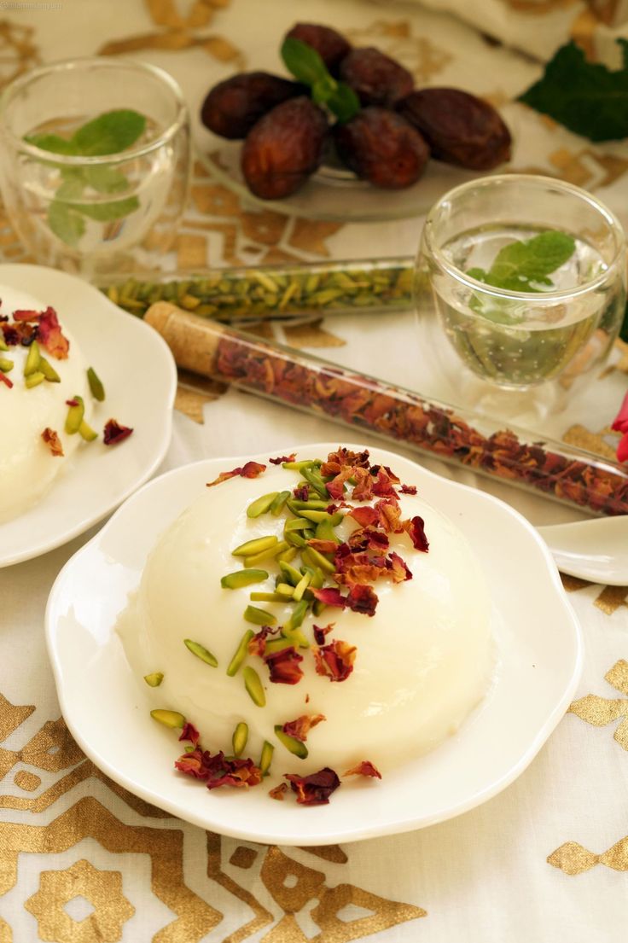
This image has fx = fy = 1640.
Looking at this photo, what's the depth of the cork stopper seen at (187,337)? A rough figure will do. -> Roughly 58 centimeters.
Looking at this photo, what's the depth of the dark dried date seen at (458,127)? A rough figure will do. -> Roughly 64 centimeters.
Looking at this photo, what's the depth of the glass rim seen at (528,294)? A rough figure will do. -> Roughly 53 centimeters.
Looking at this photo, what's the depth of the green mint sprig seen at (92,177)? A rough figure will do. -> Roughly 59 centimeters.
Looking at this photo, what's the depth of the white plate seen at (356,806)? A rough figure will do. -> Roughly 45 centimeters.
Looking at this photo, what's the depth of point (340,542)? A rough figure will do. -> Roughly 47 centimeters.
